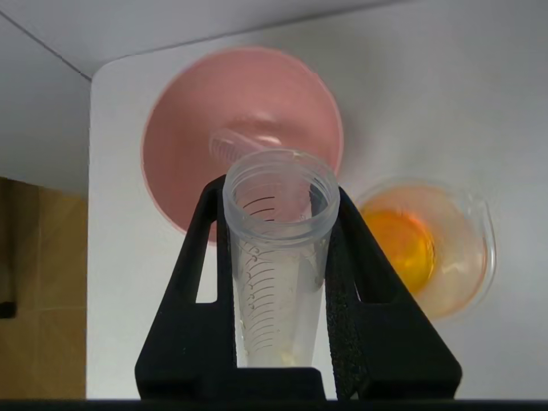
Tell me the distance from the viewpoint to point <43, 210>. (Unit: inches)
48.5
Is the distance from the camera to point <96, 270> smaller than the distance from the camera to point <542, 261>? Reply YES or NO.
NO
How far away does point <416, 50> sit from the point where this was shot? (Unit: inches)
13.1
Length of the straight line joining point <542, 261> and point <367, 210>? (Unit: inches)
5.2
Say the depth of point <367, 210>. (Unit: inches)
12.5
